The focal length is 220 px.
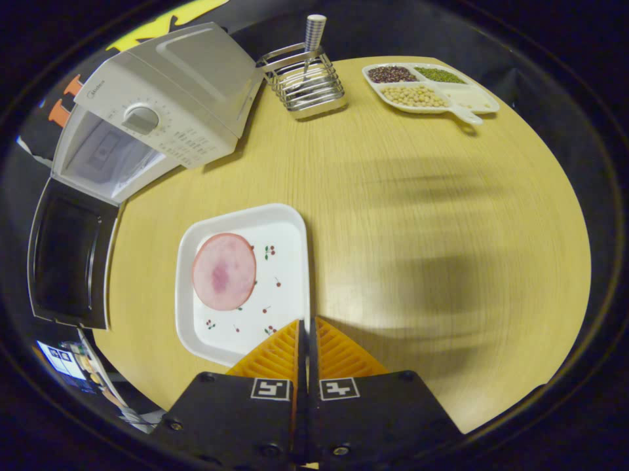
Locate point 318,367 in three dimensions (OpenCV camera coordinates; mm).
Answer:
(3, 72, 83)

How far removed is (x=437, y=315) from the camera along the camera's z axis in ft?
0.382

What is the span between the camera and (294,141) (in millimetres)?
211

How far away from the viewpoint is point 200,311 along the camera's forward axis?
0.178 m

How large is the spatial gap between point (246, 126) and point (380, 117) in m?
0.190

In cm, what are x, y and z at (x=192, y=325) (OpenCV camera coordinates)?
(-12.7, 10.7, 17.4)

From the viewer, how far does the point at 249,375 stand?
2.90 inches

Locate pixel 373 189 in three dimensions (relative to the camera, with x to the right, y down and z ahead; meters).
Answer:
(0.048, -0.042, 0.162)

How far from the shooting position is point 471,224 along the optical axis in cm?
12.5

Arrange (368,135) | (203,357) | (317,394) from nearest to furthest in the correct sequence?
(317,394) → (203,357) → (368,135)

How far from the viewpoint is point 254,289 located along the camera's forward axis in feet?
0.545

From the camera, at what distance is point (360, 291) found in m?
0.141

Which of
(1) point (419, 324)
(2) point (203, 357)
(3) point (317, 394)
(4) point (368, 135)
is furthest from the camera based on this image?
(4) point (368, 135)

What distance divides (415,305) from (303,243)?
9.5cm

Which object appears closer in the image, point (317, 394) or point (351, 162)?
point (317, 394)

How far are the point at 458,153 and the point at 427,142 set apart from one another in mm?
31

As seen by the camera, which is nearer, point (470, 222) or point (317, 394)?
point (317, 394)

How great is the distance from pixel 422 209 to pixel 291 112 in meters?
0.191

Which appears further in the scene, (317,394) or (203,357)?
(203,357)

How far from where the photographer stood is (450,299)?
11.7 centimetres

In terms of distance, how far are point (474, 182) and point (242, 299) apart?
0.229m

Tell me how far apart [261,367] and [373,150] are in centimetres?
20.3

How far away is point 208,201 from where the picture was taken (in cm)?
22.9
